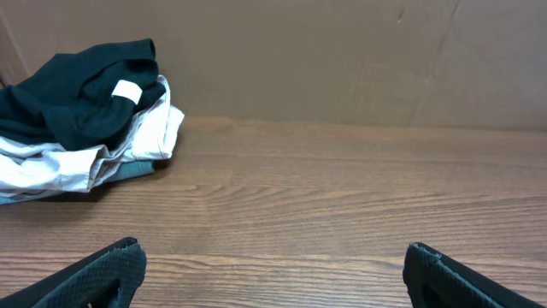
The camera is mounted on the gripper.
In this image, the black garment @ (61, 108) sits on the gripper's left.
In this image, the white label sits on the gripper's left.
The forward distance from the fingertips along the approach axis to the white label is 29.6 cm.
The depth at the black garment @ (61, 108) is 31.8 cm.
